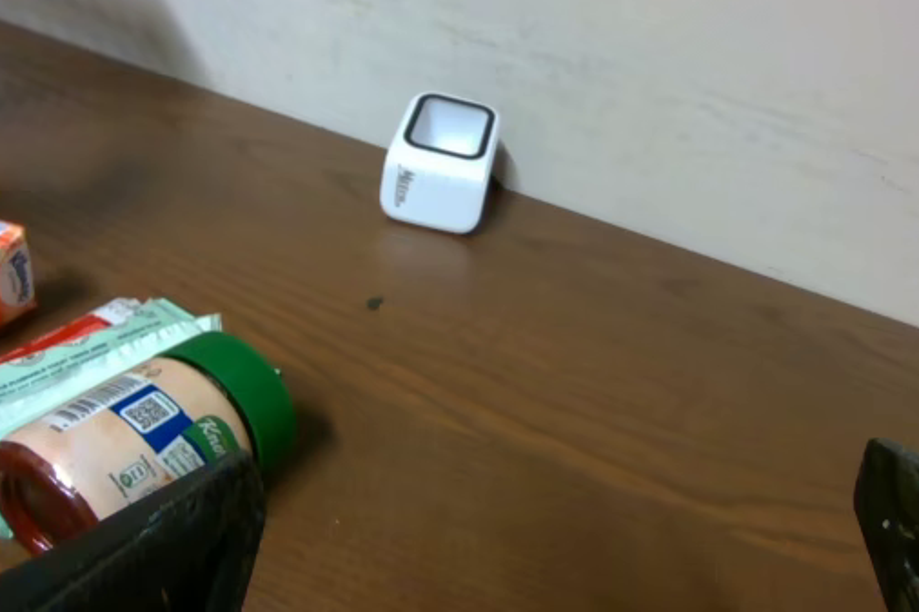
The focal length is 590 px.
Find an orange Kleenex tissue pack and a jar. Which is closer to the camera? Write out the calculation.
Orange Kleenex tissue pack: pixel (2, 266), depth ≈ 29.0 cm
Jar: pixel (197, 405), depth ≈ 22.1 cm
Compare the depths: 22.1 < 29.0
Closer to the camera: jar
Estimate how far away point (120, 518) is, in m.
0.071
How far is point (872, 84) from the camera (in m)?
0.499
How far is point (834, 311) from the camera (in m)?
0.564
